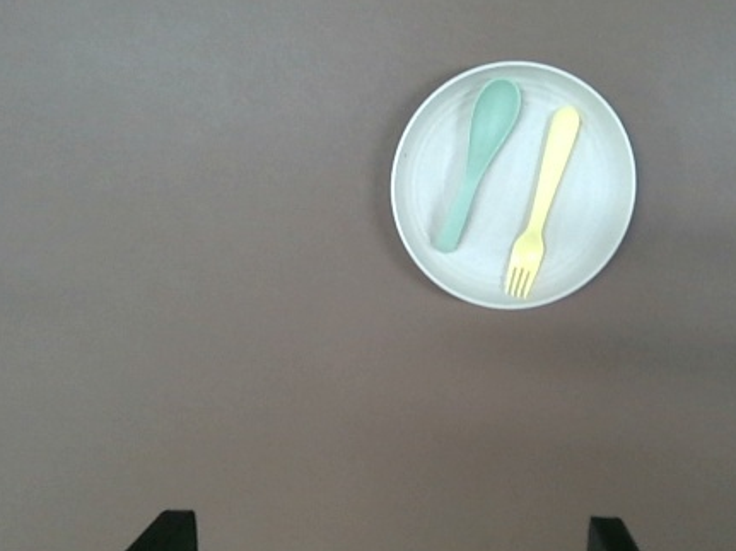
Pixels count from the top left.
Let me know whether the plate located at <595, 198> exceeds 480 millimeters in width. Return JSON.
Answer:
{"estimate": false}
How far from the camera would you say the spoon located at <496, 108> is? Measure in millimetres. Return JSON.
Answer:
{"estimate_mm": 530}
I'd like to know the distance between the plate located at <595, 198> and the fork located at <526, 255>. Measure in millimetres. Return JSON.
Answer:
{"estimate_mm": 74}
